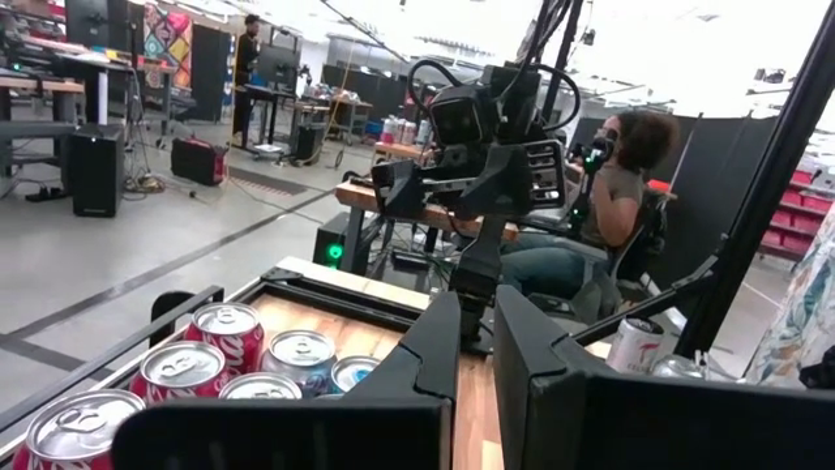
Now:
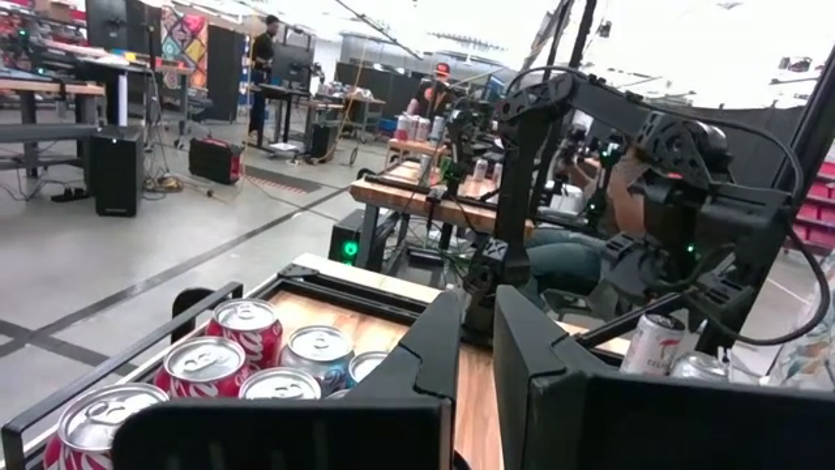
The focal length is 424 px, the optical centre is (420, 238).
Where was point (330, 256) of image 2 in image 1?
[314, 259]
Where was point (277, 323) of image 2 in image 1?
[258, 327]
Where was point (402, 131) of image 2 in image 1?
[388, 134]
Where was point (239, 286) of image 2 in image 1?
[220, 290]
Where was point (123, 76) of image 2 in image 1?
[103, 74]
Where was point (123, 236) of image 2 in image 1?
[101, 237]
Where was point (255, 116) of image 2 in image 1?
[239, 117]
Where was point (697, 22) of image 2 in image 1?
[677, 33]
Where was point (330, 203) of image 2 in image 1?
[315, 205]
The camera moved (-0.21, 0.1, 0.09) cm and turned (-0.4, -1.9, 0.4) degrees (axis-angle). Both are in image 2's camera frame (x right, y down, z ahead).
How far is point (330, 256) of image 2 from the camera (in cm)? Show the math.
Match in image 1: (314, 259)
Lens distortion: small
Corrected for the turn = (314, 259) rotated by (0.4, 1.9, -0.4) degrees = (329, 257)
Shift in x = 329 − 330 = -1 px, too small to triangulate
Depth ≈ 239.6 cm
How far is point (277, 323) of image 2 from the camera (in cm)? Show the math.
Match in image 1: (258, 327)
Lens distortion: small
Corrected for the turn = (258, 327) rotated by (0.4, 1.9, -0.4) degrees = (275, 324)
Shift in x = 275 − 277 = -2 px, too small to triangulate
Depth ≈ 37.8 cm
